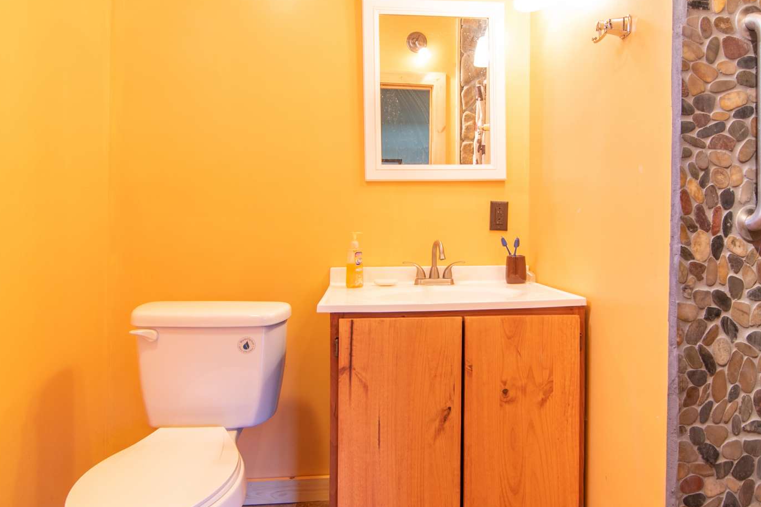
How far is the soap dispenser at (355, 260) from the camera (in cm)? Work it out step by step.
Endpoints: (354, 233), (354, 288)
True size ~ 21.0 cm
Size in the image = 288 - 233 = 55 px
Focal length ~ 430 px
Depth = focal length * true size / size in the image = 430 * 21.0 / 55 = 164.2 cm
